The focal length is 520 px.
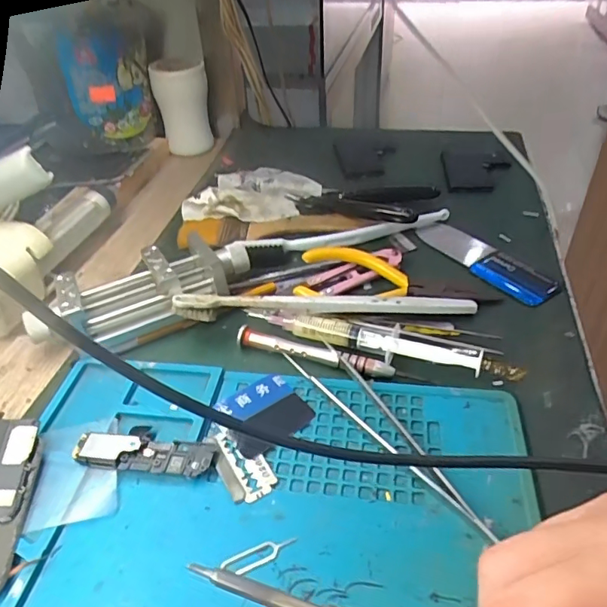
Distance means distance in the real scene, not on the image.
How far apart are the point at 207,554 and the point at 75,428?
4.02 inches

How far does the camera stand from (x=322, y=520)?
228 millimetres

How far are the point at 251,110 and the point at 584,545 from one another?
0.529 metres

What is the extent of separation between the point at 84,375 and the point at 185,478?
0.100 metres

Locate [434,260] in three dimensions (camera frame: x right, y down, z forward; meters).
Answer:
(0.095, -0.031, 0.375)

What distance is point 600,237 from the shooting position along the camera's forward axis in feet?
3.410

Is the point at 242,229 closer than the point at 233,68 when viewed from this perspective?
Yes

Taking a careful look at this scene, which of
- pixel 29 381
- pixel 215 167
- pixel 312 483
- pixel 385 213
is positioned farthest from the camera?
pixel 215 167

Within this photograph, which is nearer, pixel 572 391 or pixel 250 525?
pixel 250 525

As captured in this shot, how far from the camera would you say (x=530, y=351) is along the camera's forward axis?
298mm

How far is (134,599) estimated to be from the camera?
20.5cm

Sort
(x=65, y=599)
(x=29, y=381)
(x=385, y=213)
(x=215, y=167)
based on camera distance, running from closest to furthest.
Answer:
(x=65, y=599)
(x=29, y=381)
(x=385, y=213)
(x=215, y=167)

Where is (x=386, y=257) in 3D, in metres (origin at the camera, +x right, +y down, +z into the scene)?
(0.059, -0.032, 0.368)

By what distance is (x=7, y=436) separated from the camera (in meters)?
0.250

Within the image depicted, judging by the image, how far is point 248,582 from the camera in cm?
16.3

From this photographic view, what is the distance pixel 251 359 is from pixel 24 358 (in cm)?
14.2

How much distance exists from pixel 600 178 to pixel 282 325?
96.4cm

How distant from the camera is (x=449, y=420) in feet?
0.871

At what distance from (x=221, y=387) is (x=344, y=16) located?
1721 millimetres

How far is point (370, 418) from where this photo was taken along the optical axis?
0.887 ft

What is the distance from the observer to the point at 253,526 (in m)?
0.226

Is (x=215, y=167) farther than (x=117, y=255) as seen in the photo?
Yes

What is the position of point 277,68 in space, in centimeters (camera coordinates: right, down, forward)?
(-5.9, -53.5, 118.1)
